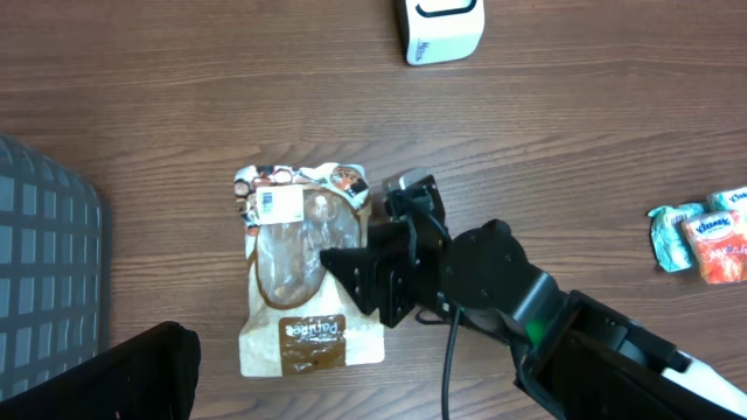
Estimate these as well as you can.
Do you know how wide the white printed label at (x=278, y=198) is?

The physical width of the white printed label at (x=278, y=198) comes out to 5.0 cm.

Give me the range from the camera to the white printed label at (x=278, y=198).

In camera coordinates, the white printed label at (x=278, y=198) has a depth of 41.6 cm.

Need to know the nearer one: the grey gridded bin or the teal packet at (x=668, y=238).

In this photo, of the grey gridded bin and the teal packet at (x=668, y=238), the one closer to the camera is the grey gridded bin.

